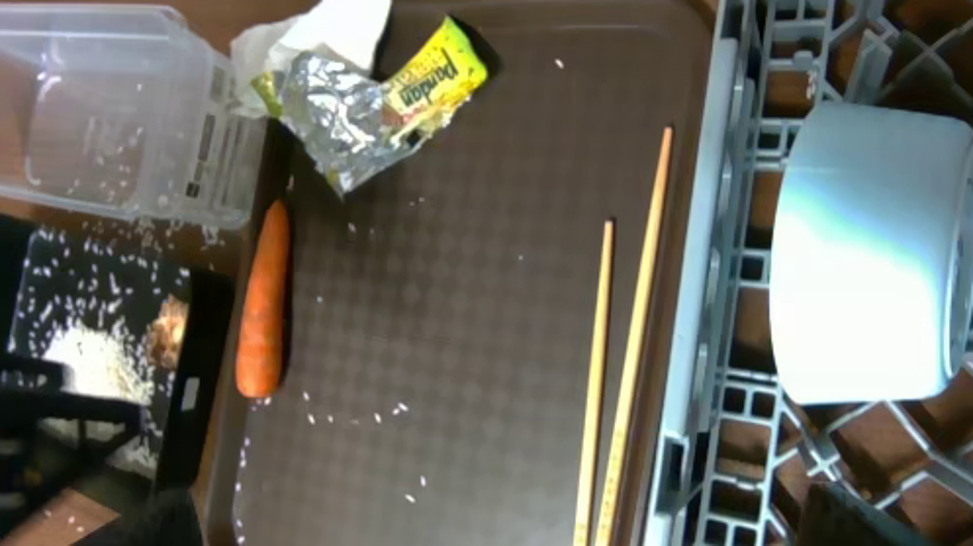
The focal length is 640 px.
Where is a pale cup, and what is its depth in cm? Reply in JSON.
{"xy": [874, 253], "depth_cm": 19.5}
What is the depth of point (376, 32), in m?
0.418
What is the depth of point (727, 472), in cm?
32.6
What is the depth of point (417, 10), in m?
0.422
